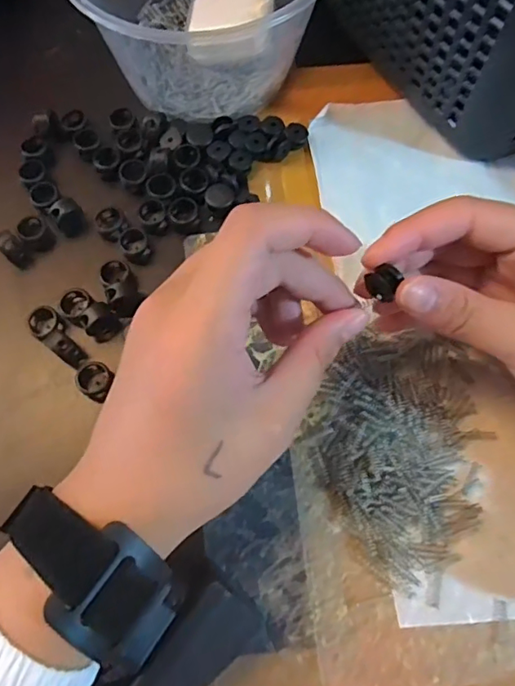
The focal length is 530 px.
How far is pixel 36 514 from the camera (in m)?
0.193

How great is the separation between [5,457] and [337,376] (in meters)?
0.165

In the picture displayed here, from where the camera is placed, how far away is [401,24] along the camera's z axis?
28.0 cm

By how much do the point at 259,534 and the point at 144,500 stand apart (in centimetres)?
8.0

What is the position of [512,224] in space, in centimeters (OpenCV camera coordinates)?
(9.6, -4.6, 20.8)

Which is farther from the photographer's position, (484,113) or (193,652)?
(484,113)

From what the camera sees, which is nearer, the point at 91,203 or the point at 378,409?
the point at 378,409

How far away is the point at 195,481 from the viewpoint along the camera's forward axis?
18.1 centimetres

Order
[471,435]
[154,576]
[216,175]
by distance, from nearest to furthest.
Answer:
[154,576] < [471,435] < [216,175]

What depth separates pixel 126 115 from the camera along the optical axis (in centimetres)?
30.9

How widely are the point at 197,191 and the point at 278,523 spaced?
17.6 centimetres

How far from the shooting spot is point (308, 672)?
0.229 metres

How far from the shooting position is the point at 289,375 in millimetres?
197

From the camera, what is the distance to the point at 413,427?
255mm

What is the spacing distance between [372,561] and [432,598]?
0.027m

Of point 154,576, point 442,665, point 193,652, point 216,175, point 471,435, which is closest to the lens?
point 154,576

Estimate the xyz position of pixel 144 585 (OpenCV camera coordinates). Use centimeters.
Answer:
(-3.8, 8.1, 18.1)

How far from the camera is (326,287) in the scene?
20.6cm

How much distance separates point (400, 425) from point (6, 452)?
18.7cm

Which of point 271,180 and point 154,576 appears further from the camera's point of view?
point 271,180

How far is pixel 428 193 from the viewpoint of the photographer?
0.301 m

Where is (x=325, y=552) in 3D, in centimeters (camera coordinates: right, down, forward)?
(2.9, 9.1, 24.3)

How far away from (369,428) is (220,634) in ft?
0.349
